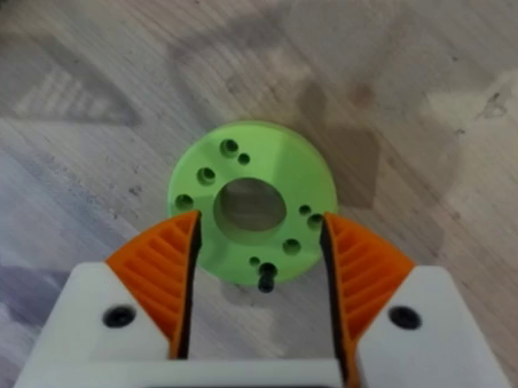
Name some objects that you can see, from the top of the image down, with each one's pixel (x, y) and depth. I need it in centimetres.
- green plastic object: [274, 153]; 20.7 cm
- black screw: [266, 284]; 22.6 cm

